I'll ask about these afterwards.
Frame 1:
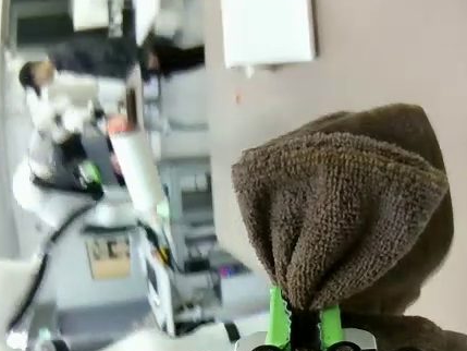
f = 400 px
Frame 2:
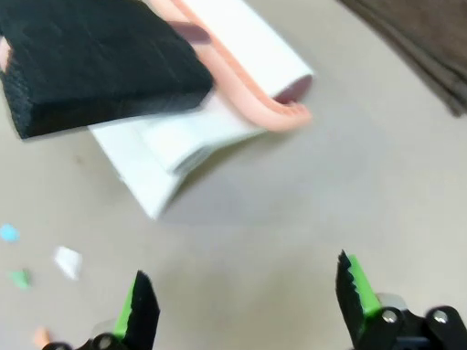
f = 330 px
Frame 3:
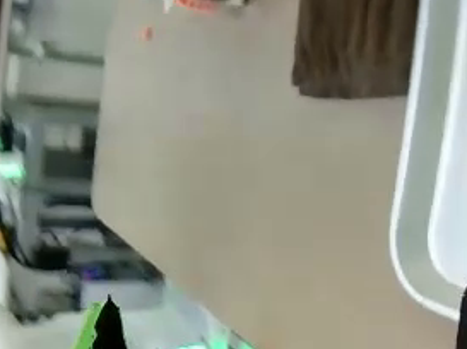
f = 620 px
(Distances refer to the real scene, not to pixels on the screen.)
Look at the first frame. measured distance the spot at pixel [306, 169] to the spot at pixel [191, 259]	2.32m
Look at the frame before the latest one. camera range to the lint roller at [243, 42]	0.18m
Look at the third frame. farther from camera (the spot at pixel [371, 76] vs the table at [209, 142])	the table at [209, 142]
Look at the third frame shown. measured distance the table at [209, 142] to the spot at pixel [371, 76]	0.29m
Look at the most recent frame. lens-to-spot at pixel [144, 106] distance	0.91m
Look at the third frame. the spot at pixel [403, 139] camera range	0.42m
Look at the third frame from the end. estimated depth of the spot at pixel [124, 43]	2.20m
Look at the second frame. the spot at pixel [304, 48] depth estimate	0.25m
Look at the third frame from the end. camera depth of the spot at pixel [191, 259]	2.36m
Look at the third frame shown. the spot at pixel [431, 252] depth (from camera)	0.43m
